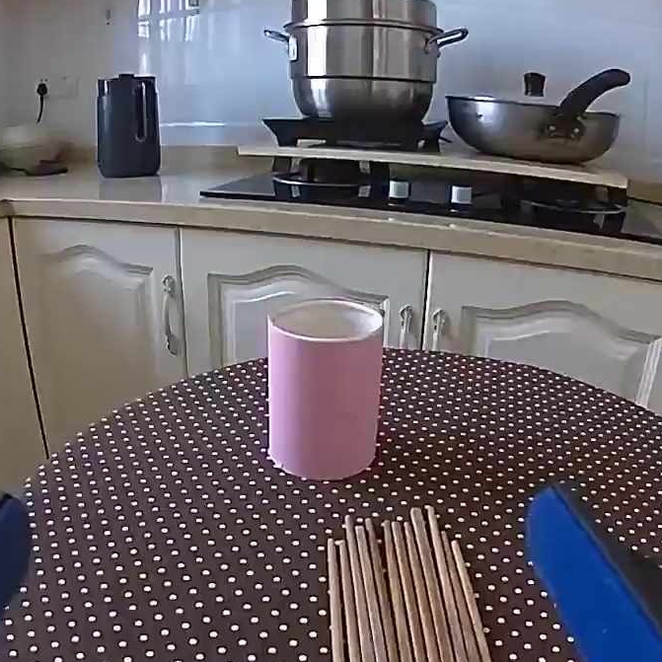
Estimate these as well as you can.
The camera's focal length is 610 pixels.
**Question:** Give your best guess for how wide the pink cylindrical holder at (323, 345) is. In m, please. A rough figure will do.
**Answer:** 0.08

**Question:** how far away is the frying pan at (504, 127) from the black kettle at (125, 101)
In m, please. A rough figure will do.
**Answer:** 0.80

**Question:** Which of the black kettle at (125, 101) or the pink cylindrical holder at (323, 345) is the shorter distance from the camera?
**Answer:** pink cylindrical holder

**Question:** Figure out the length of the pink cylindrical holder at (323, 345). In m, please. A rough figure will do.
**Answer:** 0.13

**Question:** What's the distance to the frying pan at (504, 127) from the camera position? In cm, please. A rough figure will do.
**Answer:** 90

